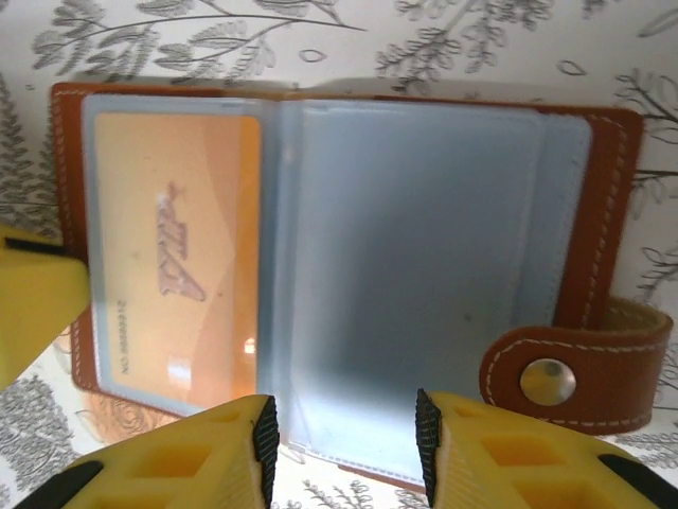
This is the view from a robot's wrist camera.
Taking its longest dimension, the orange VIP card measures about 91 mm.
Along the camera's viewing axis, the orange VIP card is 117 mm out.
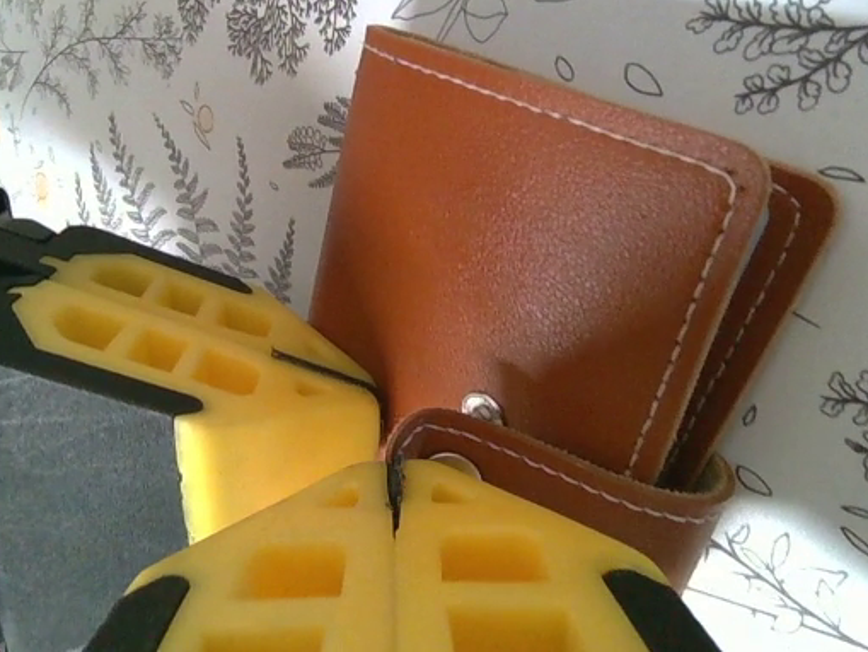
Taking its longest dimension, the card holder located at x=563, y=267 measures about 75 mm.
Along the camera's viewing axis, the card holder located at x=563, y=267 is 92 mm out.
